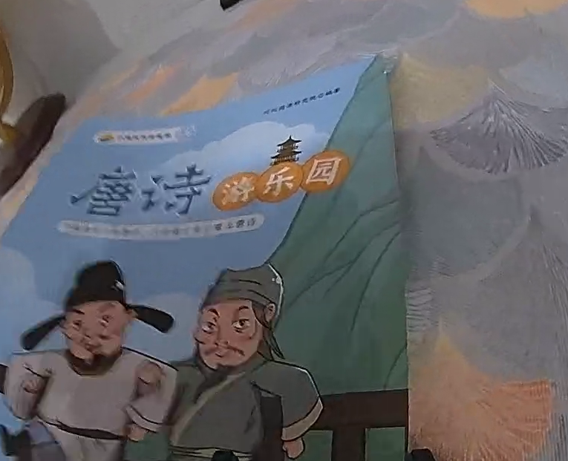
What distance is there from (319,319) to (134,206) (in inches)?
4.38

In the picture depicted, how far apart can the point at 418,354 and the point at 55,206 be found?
174mm

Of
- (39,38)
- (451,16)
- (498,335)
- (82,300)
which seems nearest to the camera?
(498,335)

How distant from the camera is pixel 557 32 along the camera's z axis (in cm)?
16.4

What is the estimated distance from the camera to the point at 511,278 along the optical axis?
116 mm

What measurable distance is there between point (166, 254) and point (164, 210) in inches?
1.04

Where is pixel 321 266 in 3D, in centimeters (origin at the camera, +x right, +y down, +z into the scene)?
(1.2, 1.2, 14.4)

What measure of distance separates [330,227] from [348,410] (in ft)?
0.20

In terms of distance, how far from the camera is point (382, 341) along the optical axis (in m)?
0.12

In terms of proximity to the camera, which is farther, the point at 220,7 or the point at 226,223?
the point at 220,7

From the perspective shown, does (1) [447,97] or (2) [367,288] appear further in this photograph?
(1) [447,97]

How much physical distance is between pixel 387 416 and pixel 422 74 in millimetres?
141

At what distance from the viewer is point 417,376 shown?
0.11m

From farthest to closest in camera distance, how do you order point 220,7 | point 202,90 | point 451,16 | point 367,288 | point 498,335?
1. point 220,7
2. point 202,90
3. point 451,16
4. point 367,288
5. point 498,335

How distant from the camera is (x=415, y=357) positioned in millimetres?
118

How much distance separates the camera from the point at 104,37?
44.6 cm

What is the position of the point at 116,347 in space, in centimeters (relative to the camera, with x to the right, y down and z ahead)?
(-6.1, 4.0, 15.2)

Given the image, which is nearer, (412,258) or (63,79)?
(412,258)

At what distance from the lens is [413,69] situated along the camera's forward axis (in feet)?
0.61

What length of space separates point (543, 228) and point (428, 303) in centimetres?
4.2

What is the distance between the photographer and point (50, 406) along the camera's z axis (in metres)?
0.13

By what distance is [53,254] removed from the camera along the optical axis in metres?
0.18

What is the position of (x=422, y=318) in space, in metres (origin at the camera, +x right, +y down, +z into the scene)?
(0.039, 0.024, 0.123)
